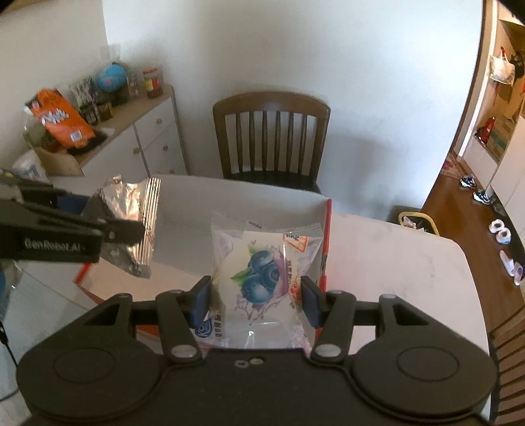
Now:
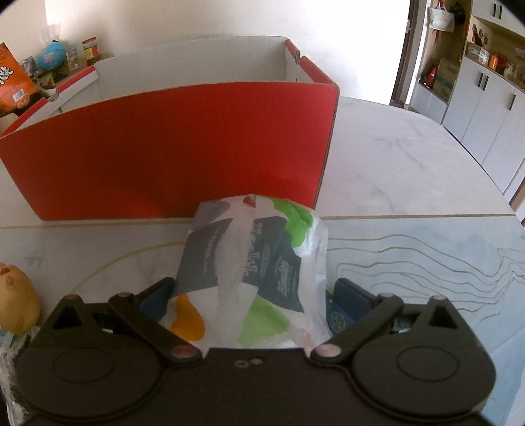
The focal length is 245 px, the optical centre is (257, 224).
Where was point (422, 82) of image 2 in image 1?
[477, 136]
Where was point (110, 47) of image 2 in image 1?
[171, 78]
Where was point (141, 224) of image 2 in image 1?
hidden
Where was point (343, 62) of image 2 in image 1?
[399, 131]
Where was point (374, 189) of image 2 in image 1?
hidden
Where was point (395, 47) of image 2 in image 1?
[452, 118]
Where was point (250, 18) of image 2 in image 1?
[312, 74]
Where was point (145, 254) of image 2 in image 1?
hidden
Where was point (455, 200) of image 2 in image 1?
hidden
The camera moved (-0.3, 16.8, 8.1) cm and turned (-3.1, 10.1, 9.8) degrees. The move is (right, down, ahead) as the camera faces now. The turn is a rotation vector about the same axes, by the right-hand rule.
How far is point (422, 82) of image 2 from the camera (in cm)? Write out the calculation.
Same point in image 1: (477, 136)
Lens distortion: too large to triangulate
Estimated depth ≈ 184.4 cm
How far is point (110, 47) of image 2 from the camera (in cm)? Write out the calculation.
Same point in image 1: (171, 78)
Lens distortion: too large to triangulate
Estimated depth ≈ 70.1 cm
